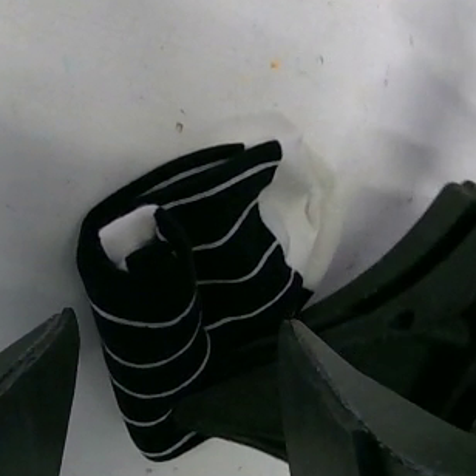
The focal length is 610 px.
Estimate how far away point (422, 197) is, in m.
0.273
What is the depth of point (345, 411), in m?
0.088
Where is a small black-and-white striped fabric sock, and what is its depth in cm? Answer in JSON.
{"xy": [189, 274], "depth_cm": 19.0}
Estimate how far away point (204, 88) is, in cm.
20.0
